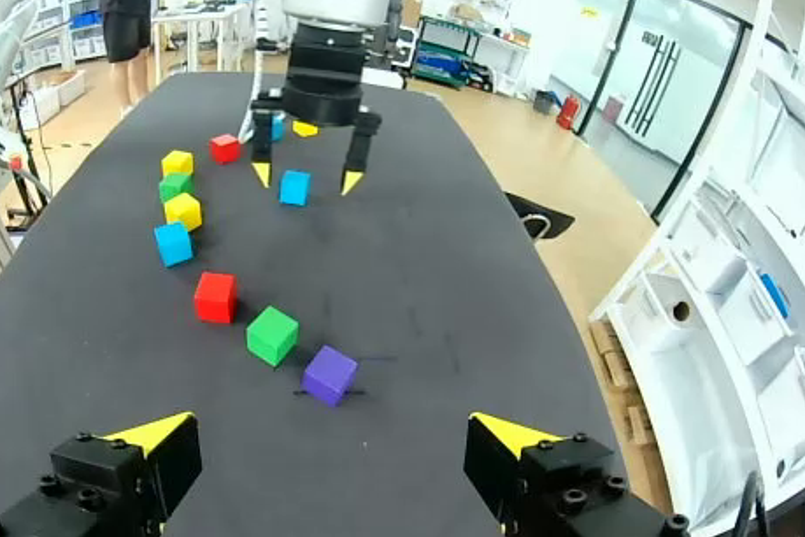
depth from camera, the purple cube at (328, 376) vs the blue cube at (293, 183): closer
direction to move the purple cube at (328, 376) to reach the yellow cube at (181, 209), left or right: left
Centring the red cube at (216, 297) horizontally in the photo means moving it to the right.
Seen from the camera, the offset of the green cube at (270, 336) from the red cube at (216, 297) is 50 millimeters to the right, 29 millimeters down and 16 millimeters back.
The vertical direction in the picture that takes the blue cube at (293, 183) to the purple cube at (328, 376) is down.
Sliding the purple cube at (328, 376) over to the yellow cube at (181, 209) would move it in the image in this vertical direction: up.
